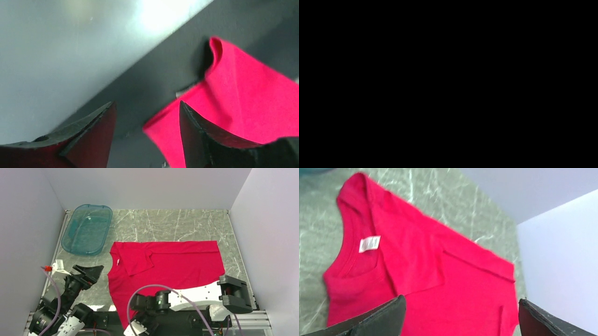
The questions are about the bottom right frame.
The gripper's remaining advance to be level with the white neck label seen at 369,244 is 18.8 cm.
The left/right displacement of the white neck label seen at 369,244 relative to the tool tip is 16.8 cm left.
